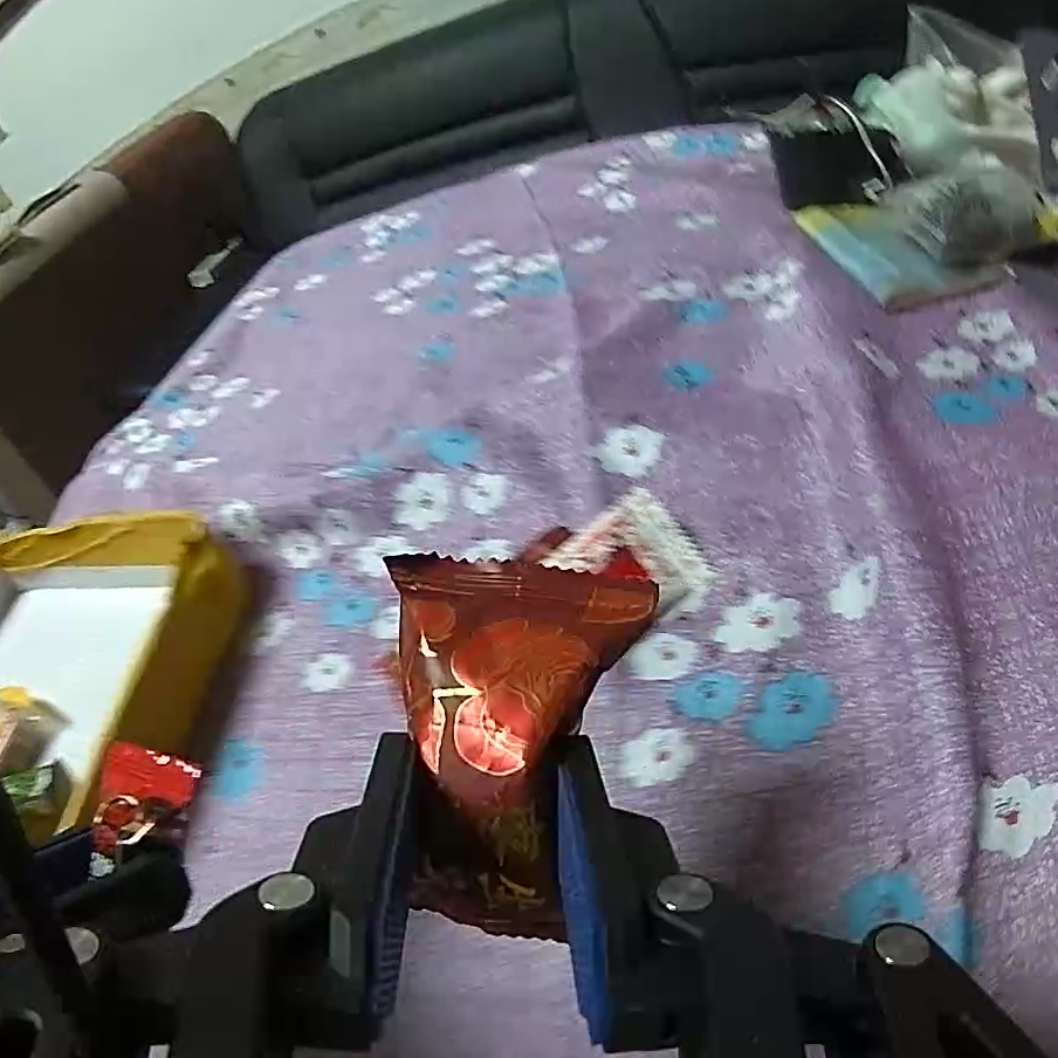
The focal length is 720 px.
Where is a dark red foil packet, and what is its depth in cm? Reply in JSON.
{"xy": [502, 657], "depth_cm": 11.7}
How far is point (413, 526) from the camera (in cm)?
29.4
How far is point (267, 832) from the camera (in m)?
0.226
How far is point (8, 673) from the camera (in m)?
0.343
